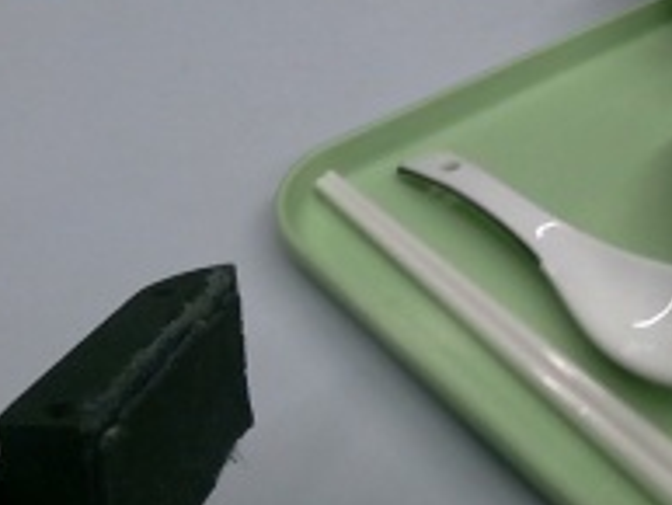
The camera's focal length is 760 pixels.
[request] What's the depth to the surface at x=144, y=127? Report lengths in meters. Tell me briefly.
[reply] The surface at x=144, y=127 lies at roughly 0.30 m from the camera.
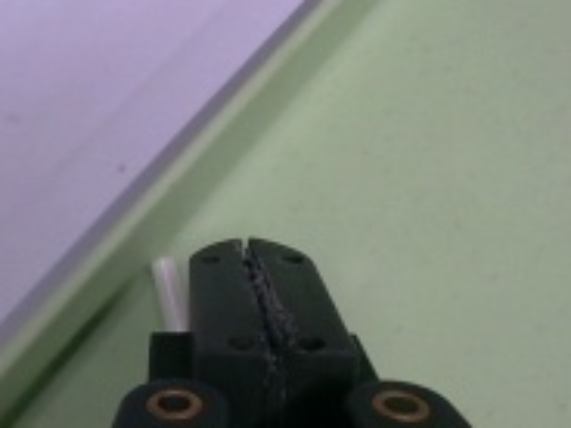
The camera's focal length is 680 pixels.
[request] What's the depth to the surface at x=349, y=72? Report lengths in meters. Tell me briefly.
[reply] The surface at x=349, y=72 lies at roughly 0.15 m from the camera.
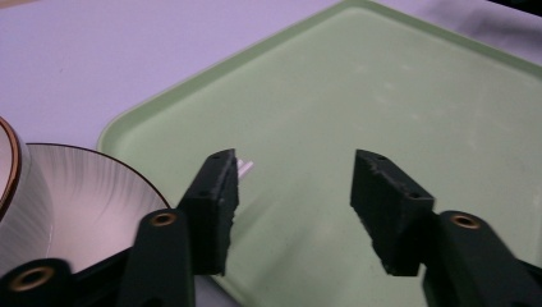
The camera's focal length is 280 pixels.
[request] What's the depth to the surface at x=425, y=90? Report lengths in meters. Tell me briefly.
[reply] The surface at x=425, y=90 lies at roughly 0.27 m from the camera.
